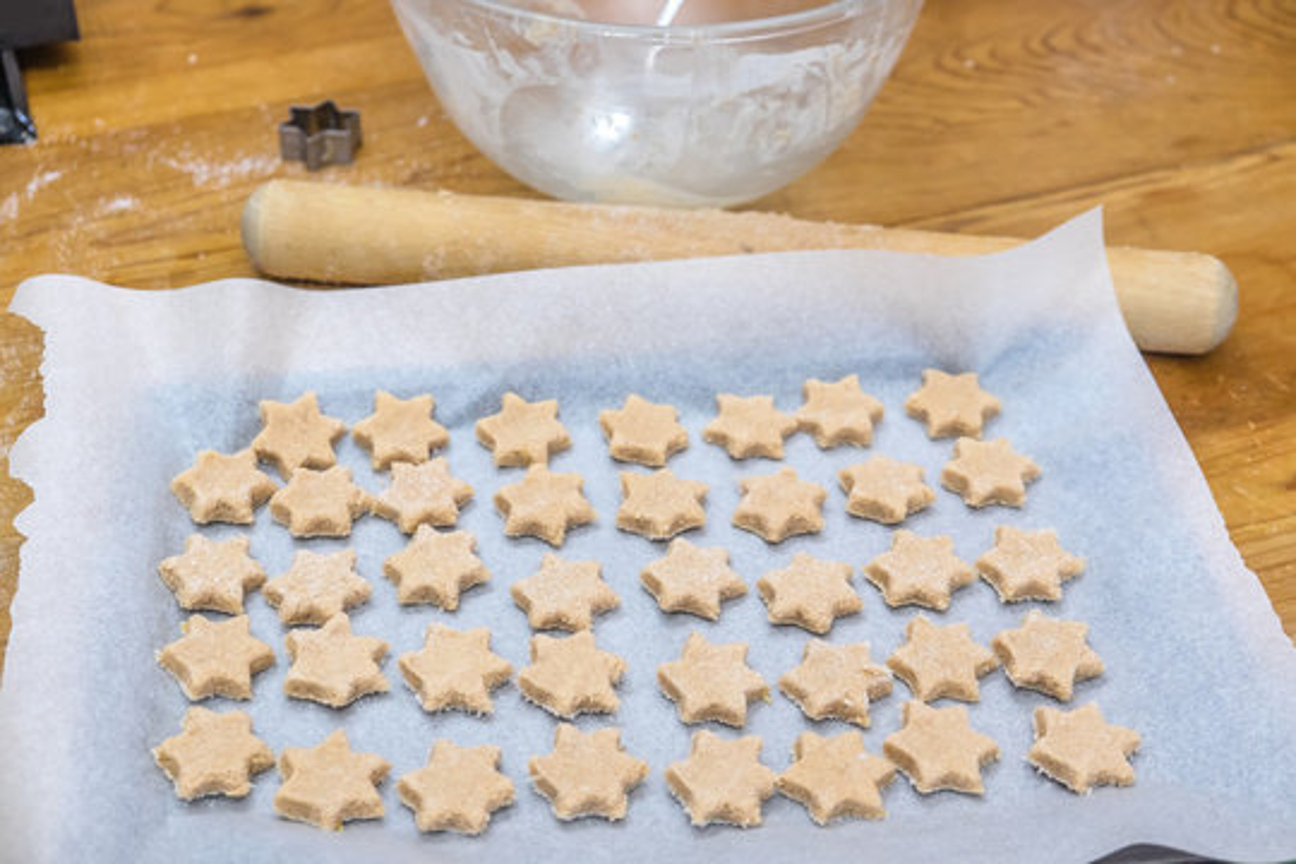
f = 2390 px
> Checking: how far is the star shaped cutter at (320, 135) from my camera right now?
Approximately 1.082 meters.
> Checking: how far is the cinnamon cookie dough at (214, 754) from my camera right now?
Approximately 0.827 meters.
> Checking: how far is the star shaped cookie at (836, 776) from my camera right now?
Approximately 0.838 meters.
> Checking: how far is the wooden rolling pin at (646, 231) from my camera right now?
Approximately 1.008 meters.
